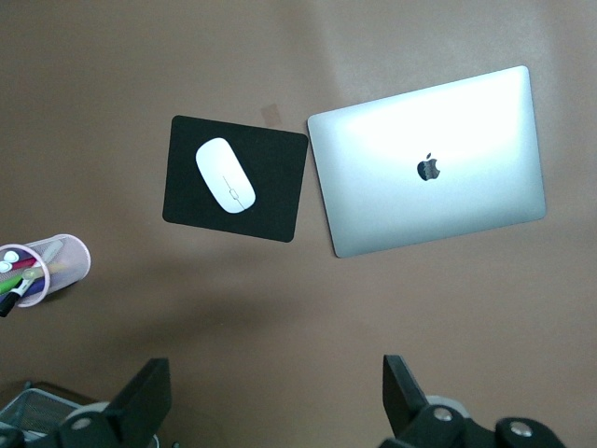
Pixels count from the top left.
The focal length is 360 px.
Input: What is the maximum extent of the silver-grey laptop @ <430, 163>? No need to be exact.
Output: about 301 mm
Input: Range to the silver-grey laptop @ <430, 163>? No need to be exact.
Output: about 506 mm
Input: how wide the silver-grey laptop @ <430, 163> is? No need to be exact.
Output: about 208 mm
